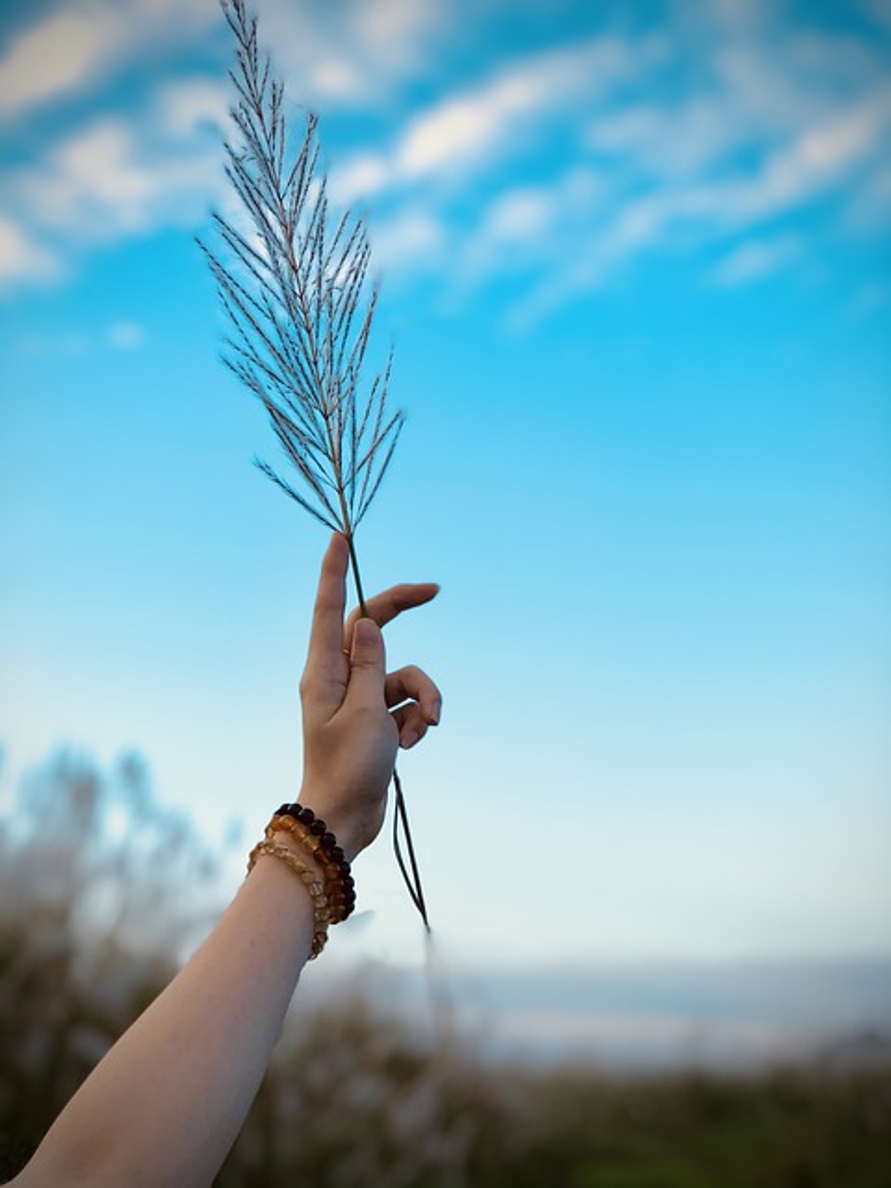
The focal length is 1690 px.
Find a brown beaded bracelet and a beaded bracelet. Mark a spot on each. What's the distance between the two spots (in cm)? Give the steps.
Brown beaded bracelet: at (307, 882), depth: about 89.8 cm
Beaded bracelet: at (320, 852), depth: about 90.9 cm
Offset in the image plane: about 1.5 cm
Depth offset = 90.9 - 89.8 = 1.1 cm
Straight-line distance = sqrt(offset in the image plane^2 + depth offset^2) = sqrt(1.5^2 + 1.1^2) = 1.9 cm
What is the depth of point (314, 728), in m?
0.98
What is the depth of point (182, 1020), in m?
0.81
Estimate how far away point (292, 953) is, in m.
0.86
